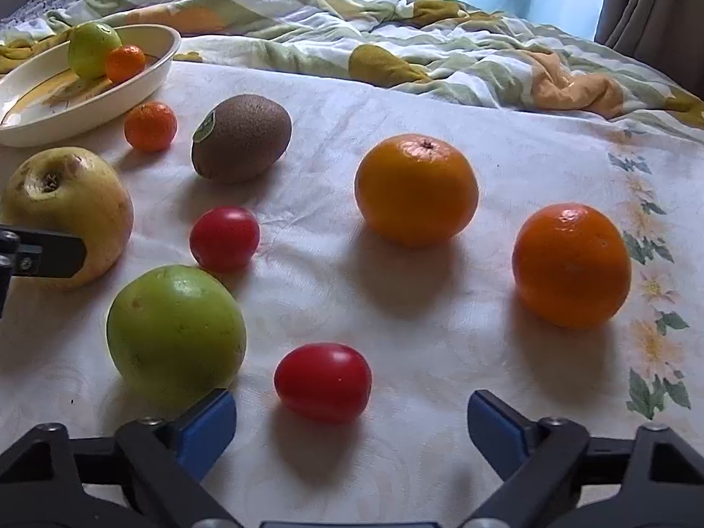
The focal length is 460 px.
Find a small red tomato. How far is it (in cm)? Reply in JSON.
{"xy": [323, 380], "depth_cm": 13.9}
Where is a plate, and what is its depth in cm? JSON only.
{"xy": [41, 103], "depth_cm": 32.5}
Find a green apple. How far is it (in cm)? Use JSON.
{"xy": [175, 333], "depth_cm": 14.1}
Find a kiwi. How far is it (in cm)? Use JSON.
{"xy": [244, 134], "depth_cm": 22.8}
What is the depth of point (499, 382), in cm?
17.6
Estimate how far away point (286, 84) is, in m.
0.330
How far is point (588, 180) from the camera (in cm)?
26.6
